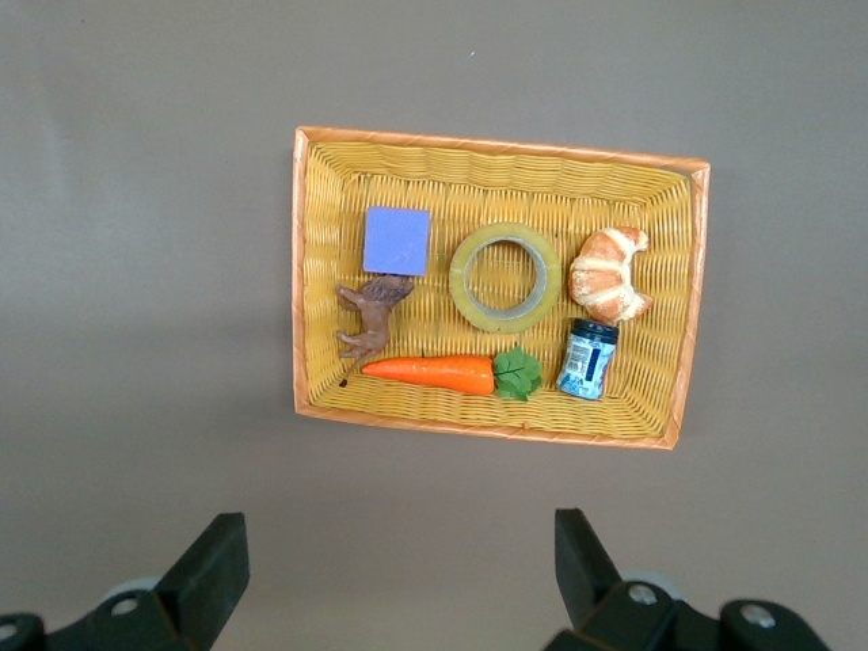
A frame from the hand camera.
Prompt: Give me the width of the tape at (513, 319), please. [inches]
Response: I'd put it at 4.4 inches.

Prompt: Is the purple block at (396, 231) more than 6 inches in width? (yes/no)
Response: No

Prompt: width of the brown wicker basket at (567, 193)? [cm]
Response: It's about 39.4 centimeters across.

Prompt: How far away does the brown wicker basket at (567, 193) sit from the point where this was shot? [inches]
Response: Roughly 21.4 inches.

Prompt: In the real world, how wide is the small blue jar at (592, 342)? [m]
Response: 0.041 meters

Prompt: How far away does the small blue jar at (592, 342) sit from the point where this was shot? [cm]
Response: The small blue jar at (592, 342) sits about 53.4 centimeters away.

